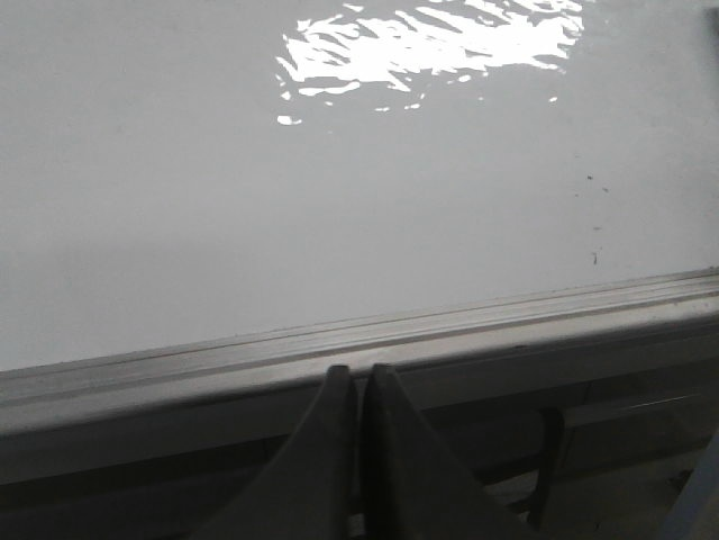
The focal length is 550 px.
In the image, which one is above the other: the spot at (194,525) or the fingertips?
the fingertips
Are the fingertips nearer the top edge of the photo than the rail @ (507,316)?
no
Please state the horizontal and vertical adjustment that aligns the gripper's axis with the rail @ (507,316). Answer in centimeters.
right: 5.6, down: 2.4
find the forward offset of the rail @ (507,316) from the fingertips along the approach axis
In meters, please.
0.086
